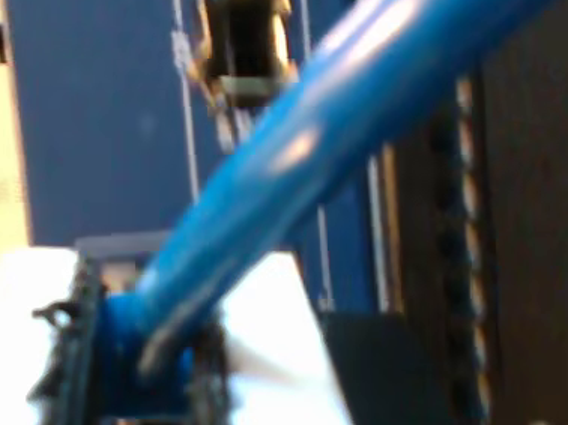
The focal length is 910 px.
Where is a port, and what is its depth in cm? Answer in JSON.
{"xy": [241, 68], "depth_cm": 11.7}
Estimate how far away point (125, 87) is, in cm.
11.8
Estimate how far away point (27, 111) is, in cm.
11.8
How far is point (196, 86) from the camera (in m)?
0.118
